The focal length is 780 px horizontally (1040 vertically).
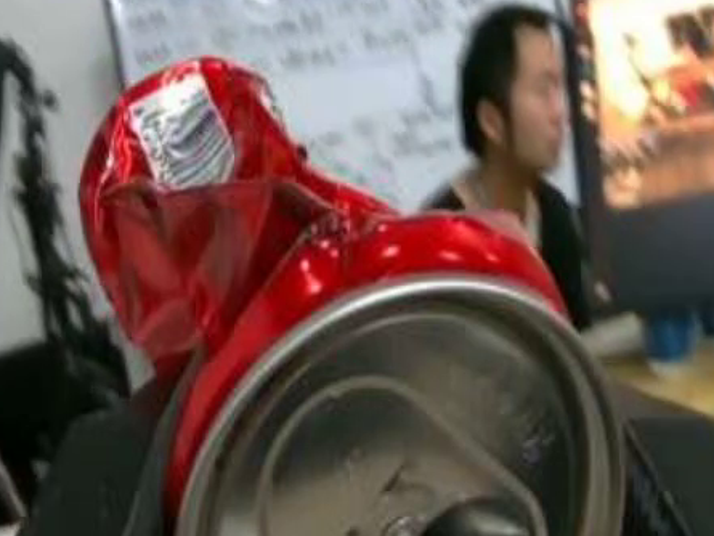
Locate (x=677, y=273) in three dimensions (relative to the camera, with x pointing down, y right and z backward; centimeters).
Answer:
(0.9, 48.0, -120.0)

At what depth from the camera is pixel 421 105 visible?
267.8cm

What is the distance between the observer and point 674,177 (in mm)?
1184

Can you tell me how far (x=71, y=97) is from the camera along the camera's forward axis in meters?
2.45

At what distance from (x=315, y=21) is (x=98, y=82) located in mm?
701

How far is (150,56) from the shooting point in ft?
7.88

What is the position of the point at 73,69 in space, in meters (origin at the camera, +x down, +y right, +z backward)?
(-0.460, -0.887, -2.440)

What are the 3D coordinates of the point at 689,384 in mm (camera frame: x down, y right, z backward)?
(138, 514, -1228)

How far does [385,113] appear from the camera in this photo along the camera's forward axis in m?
2.64

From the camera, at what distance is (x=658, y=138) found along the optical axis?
1.19 meters

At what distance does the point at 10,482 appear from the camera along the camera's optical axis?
2404 mm

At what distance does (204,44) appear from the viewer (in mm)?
2458

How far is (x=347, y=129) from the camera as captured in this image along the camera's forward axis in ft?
8.52
